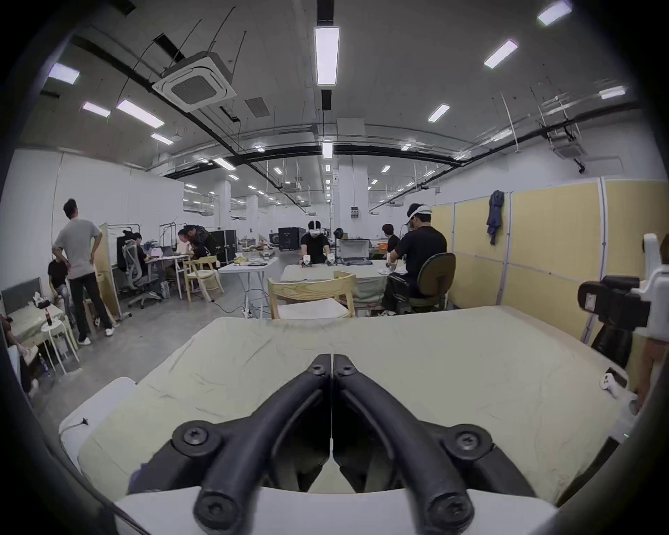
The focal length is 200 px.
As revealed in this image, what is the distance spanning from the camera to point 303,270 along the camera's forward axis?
2.54 meters

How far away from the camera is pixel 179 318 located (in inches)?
80.37

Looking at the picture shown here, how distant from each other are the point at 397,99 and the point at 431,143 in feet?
9.45

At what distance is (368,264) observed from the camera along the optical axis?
9.281ft

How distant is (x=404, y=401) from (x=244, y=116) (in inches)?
310.69

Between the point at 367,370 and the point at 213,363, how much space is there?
1.964 feet

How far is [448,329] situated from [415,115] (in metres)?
7.61

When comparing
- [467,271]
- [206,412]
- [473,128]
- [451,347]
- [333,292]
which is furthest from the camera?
[473,128]

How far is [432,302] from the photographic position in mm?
1585

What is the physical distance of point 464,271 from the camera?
2076 mm

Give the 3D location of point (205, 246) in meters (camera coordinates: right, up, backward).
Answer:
(-2.537, 0.437, -3.344)

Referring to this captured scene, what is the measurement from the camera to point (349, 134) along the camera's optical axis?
5714 mm

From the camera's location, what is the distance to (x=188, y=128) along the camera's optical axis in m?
4.48

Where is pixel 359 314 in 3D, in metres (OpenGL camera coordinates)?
(0.267, -0.512, -2.140)

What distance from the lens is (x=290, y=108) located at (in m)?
4.97

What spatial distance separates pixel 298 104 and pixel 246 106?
165.5 centimetres

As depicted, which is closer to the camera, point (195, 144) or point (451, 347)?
point (451, 347)

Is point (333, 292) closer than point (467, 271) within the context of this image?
Yes

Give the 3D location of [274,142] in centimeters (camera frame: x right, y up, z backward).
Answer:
(-214.3, 444.6, -587.1)

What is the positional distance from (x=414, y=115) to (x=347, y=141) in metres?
2.70

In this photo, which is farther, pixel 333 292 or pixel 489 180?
pixel 489 180

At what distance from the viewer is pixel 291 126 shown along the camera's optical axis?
19.702ft

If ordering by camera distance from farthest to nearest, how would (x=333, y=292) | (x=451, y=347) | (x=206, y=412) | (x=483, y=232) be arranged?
1. (x=483, y=232)
2. (x=333, y=292)
3. (x=451, y=347)
4. (x=206, y=412)
